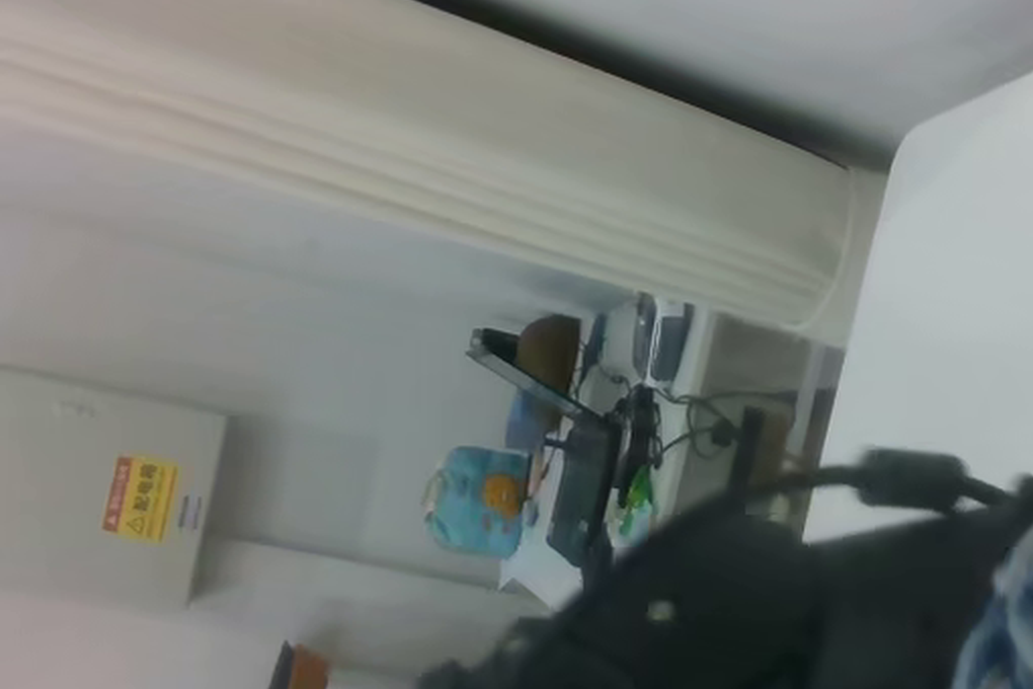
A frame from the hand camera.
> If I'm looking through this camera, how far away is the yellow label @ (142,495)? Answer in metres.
The camera is 2.720 m from the yellow label @ (142,495).
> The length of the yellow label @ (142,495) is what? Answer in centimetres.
About 18.1 cm.
